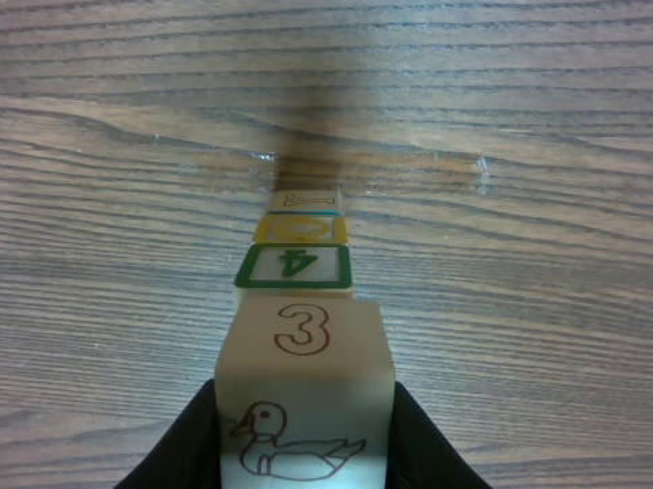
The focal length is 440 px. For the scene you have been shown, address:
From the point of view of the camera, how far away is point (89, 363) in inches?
8.78

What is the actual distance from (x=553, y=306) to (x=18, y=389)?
0.274 metres

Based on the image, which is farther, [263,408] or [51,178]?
[51,178]

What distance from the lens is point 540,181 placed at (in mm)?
187

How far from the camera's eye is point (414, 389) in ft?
0.739

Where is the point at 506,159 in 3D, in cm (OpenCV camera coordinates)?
(7.5, -3.5, 18.4)

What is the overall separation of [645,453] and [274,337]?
10.09 inches

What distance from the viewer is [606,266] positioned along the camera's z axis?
0.200 meters

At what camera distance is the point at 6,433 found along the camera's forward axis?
0.241 meters

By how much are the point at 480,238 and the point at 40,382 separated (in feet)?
0.766

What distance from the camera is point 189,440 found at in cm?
6.6

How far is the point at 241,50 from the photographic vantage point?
171mm

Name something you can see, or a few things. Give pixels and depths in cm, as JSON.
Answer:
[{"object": "duck cube", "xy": [302, 394], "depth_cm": 7.4}]

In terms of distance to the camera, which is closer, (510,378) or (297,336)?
(297,336)

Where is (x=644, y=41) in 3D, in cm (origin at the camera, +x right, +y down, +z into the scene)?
(12.1, -7.7, 16.7)

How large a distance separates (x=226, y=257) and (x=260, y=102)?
70mm

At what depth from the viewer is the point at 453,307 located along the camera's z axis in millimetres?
208
